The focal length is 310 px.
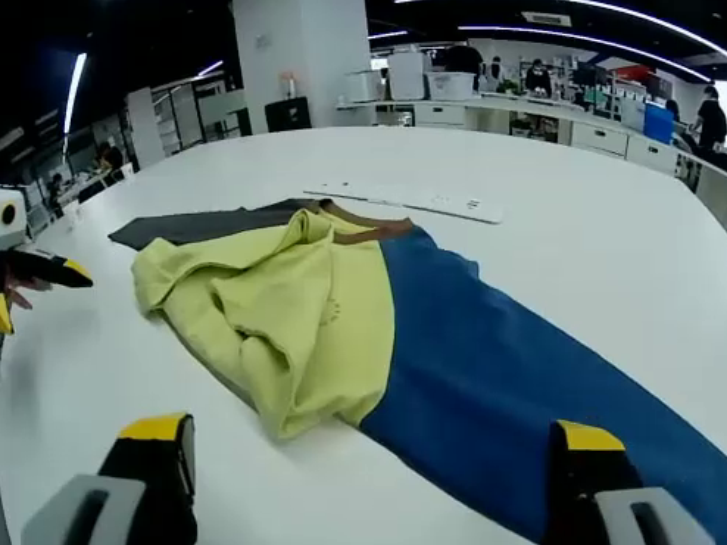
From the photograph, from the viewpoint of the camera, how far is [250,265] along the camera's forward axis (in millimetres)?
254

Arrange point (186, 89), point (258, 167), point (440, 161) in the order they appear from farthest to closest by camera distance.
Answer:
point (186, 89)
point (258, 167)
point (440, 161)

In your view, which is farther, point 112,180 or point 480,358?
point 112,180

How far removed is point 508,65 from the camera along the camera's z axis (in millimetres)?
4895

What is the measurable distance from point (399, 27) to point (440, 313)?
672.9 centimetres

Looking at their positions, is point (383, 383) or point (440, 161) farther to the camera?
point (440, 161)

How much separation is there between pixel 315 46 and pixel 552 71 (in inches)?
178.30

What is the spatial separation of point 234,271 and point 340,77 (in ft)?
9.945

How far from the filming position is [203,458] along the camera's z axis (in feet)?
0.447

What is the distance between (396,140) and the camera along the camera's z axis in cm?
73.6

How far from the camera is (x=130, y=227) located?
0.490m

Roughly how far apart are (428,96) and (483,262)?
7.647ft

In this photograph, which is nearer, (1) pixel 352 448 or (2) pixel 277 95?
(1) pixel 352 448

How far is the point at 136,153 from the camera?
15.012ft

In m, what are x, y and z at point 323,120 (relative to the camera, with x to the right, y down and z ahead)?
(-0.375, -1.406, 2.607)

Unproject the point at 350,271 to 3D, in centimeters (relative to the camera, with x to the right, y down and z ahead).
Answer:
(-1.1, -0.1, 26.8)

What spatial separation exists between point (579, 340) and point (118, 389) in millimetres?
346

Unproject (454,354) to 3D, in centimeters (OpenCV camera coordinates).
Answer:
(5.6, 5.0, 18.2)

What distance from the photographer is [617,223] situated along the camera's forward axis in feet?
0.988

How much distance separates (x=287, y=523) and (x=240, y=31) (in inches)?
147.37

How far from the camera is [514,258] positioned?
264mm

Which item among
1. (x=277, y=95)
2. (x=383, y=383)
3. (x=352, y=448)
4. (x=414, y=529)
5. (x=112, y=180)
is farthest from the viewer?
(x=112, y=180)

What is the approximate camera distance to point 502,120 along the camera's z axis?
3.667 metres
